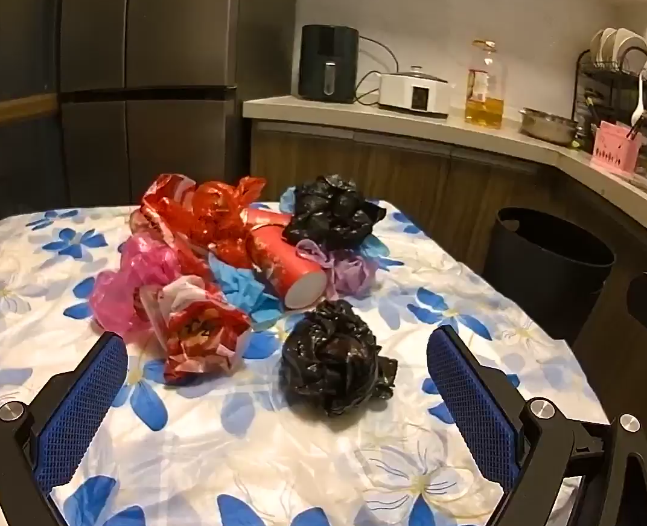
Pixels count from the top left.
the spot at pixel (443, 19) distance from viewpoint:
1246 millimetres.
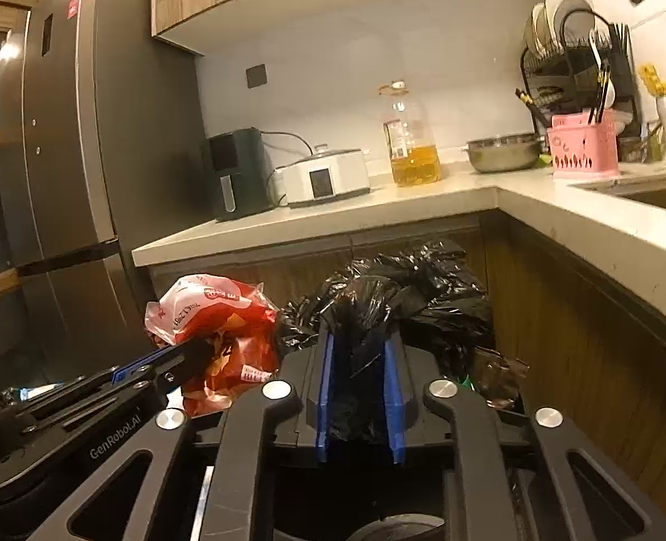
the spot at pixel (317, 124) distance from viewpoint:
1223 millimetres.
